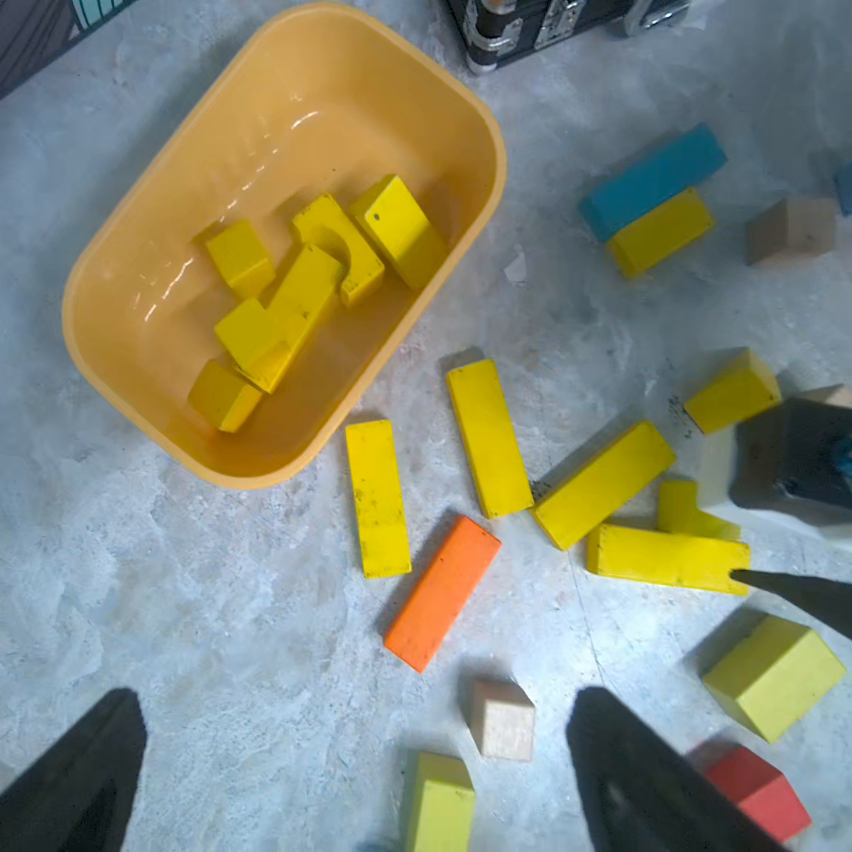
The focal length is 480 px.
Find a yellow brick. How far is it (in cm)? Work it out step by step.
Location: (583, 501)
Opposite edges: (545, 532), (662, 438)
Span in the image = sqrt((662 - 545)^2 + (532 - 438)^2) = 150 px
Physical span ≈ 9.1 cm
Depth = focal length * physical span / span in the image = 480 * 9.1 / 150 = 29.1 cm
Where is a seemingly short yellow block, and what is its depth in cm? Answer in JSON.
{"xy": [385, 545], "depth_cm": 29.2}
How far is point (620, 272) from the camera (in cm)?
31.7
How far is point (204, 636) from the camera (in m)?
0.303
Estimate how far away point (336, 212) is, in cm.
29.2
